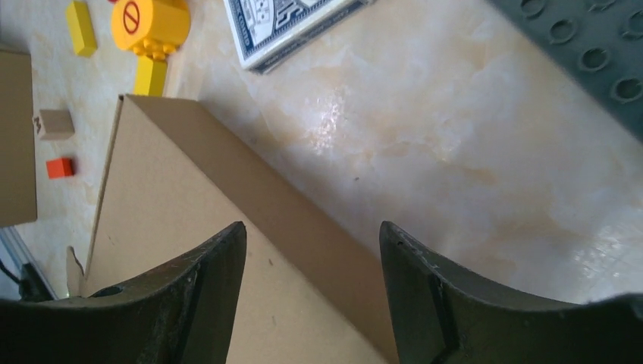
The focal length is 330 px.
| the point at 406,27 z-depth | 7 in |
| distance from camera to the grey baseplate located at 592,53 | 5 in |
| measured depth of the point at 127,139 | 9 in |
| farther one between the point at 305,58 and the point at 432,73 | the point at 305,58 |
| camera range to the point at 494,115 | 6 in |
